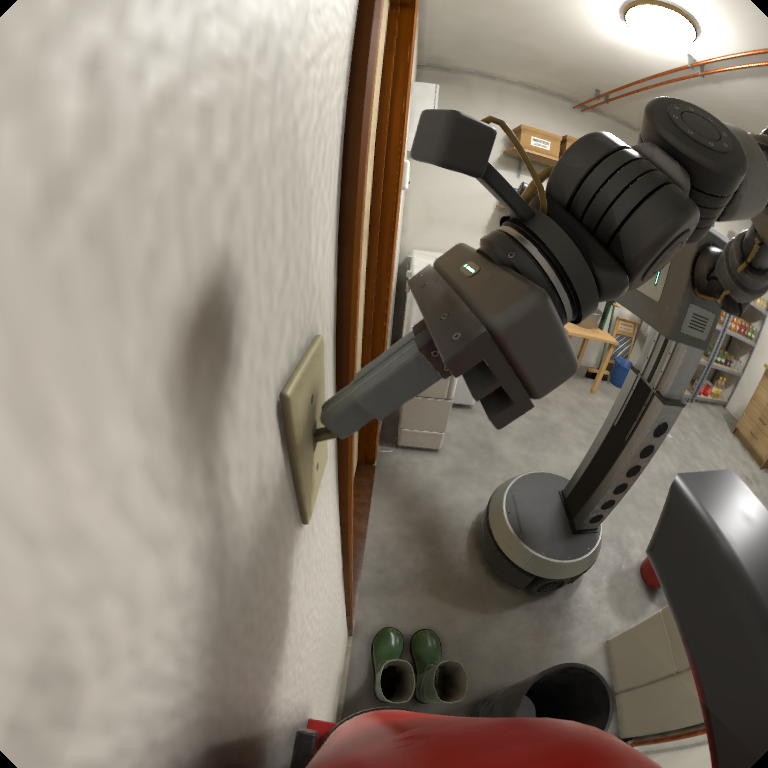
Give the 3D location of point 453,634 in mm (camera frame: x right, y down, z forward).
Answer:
(255, 921, 906)

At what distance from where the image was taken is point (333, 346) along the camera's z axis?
0.886 feet

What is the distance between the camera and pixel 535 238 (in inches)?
4.81

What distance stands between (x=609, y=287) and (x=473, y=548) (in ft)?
4.521

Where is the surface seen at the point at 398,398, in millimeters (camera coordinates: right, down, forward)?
(8, 8, 173)

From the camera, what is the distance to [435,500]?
4.778 feet

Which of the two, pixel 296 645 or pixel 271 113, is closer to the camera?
pixel 271 113

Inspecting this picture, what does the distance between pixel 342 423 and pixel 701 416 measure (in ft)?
13.173

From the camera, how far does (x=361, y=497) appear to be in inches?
56.68

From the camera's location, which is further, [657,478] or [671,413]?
[657,478]

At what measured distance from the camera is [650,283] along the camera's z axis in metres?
0.551

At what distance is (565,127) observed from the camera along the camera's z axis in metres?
1.692

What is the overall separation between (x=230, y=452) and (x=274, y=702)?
19.2 centimetres

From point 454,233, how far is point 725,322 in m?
3.024

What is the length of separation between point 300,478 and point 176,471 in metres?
0.115

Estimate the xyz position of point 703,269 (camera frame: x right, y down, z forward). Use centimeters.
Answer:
(63.7, -22.8, 38.0)

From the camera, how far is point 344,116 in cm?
17.2

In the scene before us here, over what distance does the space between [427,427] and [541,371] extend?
1549 millimetres

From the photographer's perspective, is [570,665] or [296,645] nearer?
[296,645]

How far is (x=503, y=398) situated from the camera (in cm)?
13.3

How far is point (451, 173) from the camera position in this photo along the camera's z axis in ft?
6.776

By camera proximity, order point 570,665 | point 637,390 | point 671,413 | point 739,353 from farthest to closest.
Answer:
1. point 739,353
2. point 637,390
3. point 671,413
4. point 570,665

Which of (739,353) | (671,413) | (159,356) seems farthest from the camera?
(739,353)
